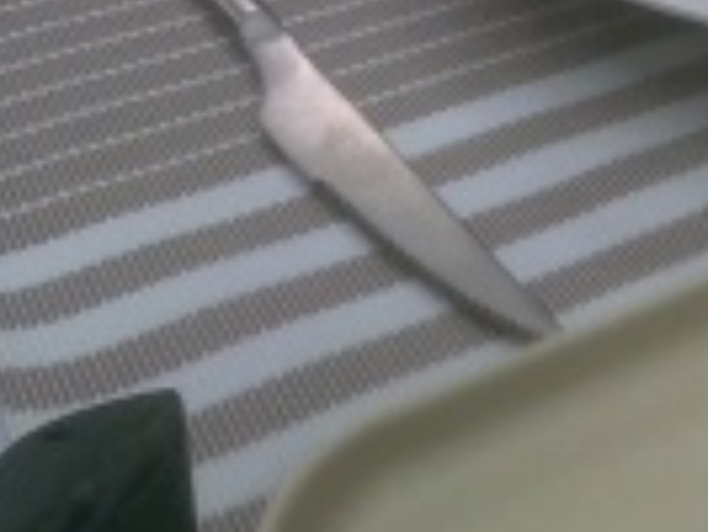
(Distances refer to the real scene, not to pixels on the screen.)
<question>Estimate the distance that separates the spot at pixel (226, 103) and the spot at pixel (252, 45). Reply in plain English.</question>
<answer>roughly 0.017 meters</answer>
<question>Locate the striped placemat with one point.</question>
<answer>(77, 135)</answer>
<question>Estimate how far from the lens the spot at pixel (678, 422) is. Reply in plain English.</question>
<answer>0.196 meters, roughly.</answer>
